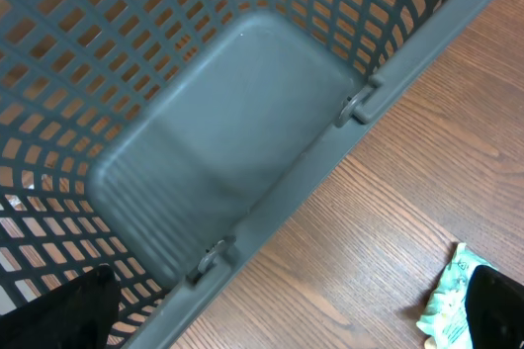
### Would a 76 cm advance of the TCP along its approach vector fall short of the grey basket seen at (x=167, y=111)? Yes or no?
No

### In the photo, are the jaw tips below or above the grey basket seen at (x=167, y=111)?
In the photo, the jaw tips are below the grey basket seen at (x=167, y=111).

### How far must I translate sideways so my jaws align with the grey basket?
I need to move sideways to line up with the grey basket, and the move is 15.5 cm to the left.

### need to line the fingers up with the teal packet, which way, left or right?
To center on the teal packet, the arm must translate right.

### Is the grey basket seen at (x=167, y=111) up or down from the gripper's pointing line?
In the gripper's own frame, the vertical direction toward the grey basket seen at (x=167, y=111) is down.

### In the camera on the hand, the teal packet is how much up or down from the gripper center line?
In the gripper's frame, the teal packet sits relative to its pointing line, up or down, at 23.9 cm down.

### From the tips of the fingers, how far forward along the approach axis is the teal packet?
Counting only the direction the gripper points, the teal packet is ahead of the jaw tips by 17.7 cm.

